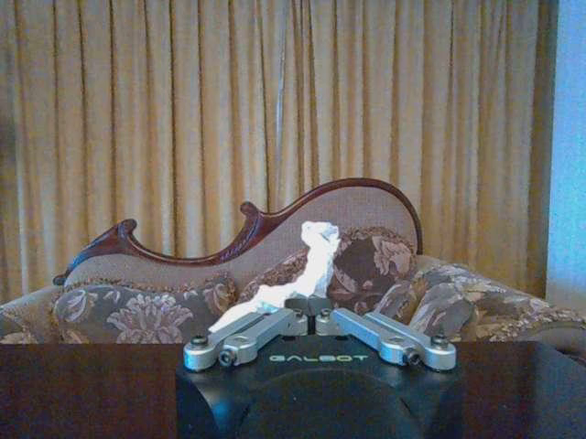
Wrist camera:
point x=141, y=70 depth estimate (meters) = 2.11
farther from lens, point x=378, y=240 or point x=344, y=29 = point x=344, y=29
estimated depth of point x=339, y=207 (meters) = 1.63
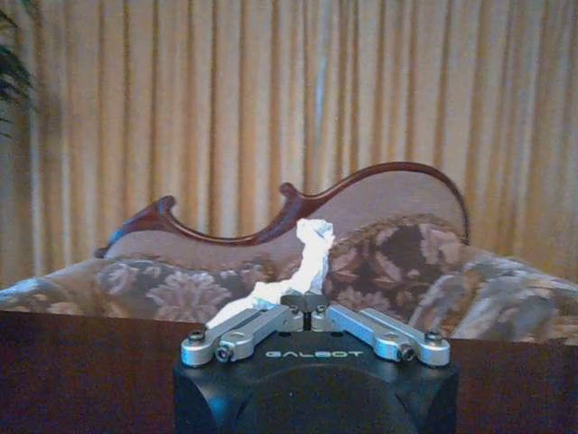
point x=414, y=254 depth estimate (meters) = 1.30
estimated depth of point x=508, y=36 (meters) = 1.99
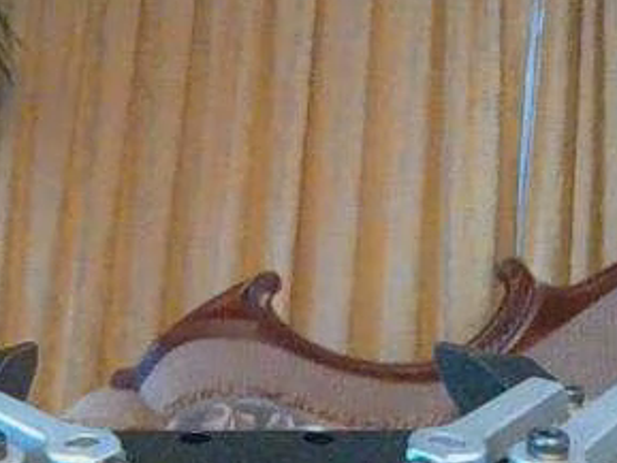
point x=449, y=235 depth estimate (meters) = 2.52
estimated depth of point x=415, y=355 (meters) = 2.54
